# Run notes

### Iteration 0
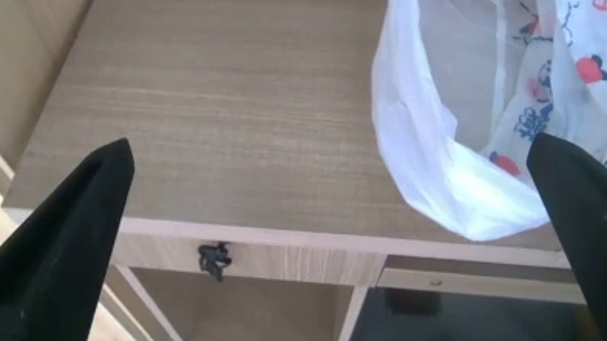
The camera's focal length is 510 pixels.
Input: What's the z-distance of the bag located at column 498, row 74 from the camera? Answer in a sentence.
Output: The distance between the lens and the bag located at column 498, row 74 is 0.474 m.

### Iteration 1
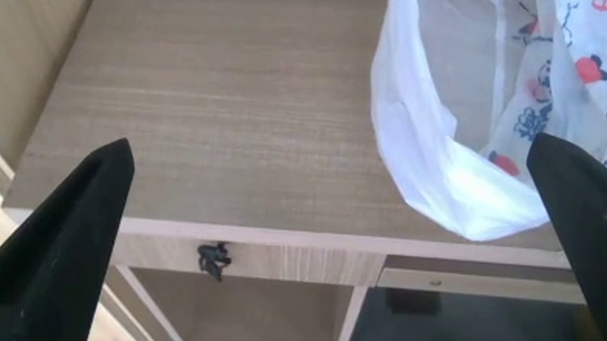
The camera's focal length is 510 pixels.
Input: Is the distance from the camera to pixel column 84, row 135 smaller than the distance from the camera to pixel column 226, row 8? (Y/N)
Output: Y.
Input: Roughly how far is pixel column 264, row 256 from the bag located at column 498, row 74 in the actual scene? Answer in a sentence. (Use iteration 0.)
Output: The straight-line distance between pixel column 264, row 256 and the bag located at column 498, row 74 is 0.265 m.

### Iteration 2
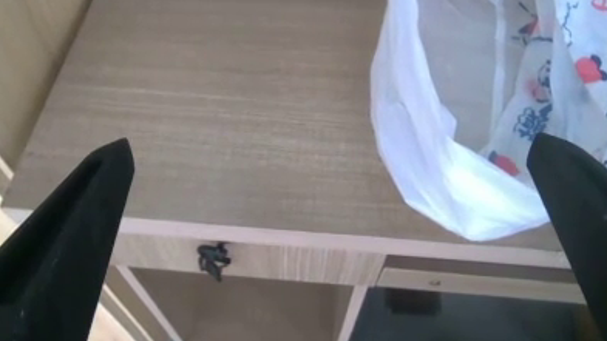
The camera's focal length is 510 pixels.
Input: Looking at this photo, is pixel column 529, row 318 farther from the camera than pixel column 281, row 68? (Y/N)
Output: Y.
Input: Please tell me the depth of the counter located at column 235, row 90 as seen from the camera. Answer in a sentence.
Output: From the viewpoint of this photo, the counter located at column 235, row 90 is 0.460 m away.
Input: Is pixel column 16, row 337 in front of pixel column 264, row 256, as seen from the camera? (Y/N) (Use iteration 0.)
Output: Y.

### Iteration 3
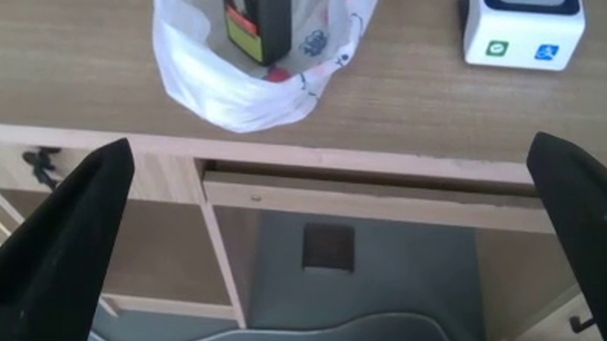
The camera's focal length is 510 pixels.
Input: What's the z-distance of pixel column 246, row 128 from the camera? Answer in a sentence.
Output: In this image, the depth of pixel column 246, row 128 is roughly 0.419 m.
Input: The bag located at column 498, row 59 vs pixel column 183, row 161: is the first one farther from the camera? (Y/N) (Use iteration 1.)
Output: Y.

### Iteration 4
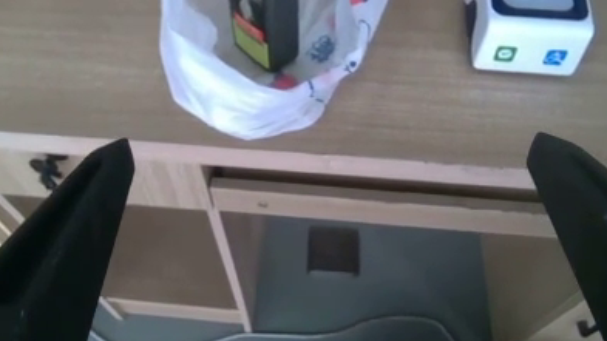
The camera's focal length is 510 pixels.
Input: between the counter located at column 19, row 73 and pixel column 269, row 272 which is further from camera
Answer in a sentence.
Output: As for the counter located at column 19, row 73 and pixel column 269, row 272, the farther away is pixel column 269, row 272.
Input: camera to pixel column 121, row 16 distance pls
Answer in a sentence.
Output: The image puts pixel column 121, row 16 at a depth of 0.518 m.
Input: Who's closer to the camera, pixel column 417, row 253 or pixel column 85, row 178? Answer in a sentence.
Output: Between pixel column 85, row 178 and pixel column 417, row 253, the nearer to the camera turns out to be pixel column 85, row 178.
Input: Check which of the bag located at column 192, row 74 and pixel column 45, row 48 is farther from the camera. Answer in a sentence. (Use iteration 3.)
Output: In terms of distance to the camera, between the bag located at column 192, row 74 and pixel column 45, row 48 the larger belongs to pixel column 45, row 48.
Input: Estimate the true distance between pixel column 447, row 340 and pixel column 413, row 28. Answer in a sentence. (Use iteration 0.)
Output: From pixel column 447, row 340 to pixel column 413, row 28 it is 0.837 m.
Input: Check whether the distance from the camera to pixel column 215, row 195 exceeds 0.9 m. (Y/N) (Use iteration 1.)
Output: N.
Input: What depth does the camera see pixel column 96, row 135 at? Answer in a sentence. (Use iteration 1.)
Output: Pixel column 96, row 135 sits 0.426 m from the camera.
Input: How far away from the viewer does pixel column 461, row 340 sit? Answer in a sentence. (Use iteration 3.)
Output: The depth of pixel column 461, row 340 is 1.034 m.
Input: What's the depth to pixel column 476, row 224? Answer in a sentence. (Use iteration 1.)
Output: Pixel column 476, row 224 lies at roughly 0.344 m from the camera.
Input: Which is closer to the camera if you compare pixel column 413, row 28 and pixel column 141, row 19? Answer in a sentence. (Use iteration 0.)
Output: Pixel column 413, row 28 and pixel column 141, row 19 differ in depth, and the closer of them is pixel column 413, row 28.
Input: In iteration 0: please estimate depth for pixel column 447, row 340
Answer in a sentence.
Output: The distance between the camera and pixel column 447, row 340 comes out to 1.032 m.
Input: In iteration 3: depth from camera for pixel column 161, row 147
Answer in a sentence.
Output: Pixel column 161, row 147 is at a depth of 0.440 m.
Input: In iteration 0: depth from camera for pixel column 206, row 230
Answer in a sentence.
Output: The image puts pixel column 206, row 230 at a depth of 0.390 m.
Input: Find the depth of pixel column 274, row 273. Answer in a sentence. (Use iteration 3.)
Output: Pixel column 274, row 273 has a depth from the camera of 1.094 m.
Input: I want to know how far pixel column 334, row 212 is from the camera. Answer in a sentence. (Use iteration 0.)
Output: The distance between the camera and pixel column 334, row 212 comes out to 0.393 m.
